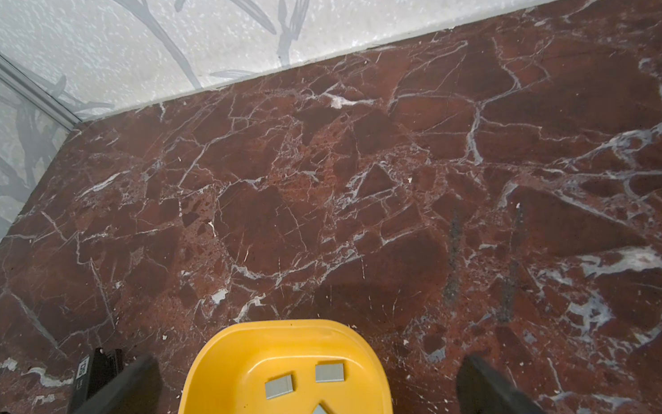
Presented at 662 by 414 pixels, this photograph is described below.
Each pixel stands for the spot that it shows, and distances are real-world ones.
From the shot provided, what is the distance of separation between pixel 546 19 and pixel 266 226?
428mm

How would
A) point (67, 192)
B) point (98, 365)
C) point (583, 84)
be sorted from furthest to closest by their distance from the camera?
point (67, 192) > point (583, 84) > point (98, 365)

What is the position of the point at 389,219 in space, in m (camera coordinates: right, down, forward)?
(0.061, 0.012, 0.333)

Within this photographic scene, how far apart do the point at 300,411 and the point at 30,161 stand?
0.806 metres

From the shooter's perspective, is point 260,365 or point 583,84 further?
point 583,84

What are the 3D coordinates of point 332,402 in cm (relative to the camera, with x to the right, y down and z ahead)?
(0.0, 15.4, 26.2)

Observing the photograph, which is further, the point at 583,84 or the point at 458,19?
the point at 458,19

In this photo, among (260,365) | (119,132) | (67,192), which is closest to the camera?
(260,365)

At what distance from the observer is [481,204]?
0.312 m

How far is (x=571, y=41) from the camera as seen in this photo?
37.2 cm

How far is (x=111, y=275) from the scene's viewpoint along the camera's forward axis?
1.348ft

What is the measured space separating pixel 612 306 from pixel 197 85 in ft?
2.236

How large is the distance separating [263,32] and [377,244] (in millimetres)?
404

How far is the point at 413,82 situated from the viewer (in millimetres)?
414

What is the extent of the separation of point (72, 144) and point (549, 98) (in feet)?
2.857

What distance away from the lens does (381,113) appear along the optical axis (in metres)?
0.406

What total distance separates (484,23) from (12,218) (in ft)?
3.146

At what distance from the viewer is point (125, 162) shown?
533 millimetres

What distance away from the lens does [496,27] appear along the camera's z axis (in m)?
0.418

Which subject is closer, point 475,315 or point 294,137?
point 475,315

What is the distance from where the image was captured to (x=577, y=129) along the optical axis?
1.053ft

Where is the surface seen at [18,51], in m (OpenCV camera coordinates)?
(-0.645, -0.301, 0.559)

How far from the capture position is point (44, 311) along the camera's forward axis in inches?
16.41
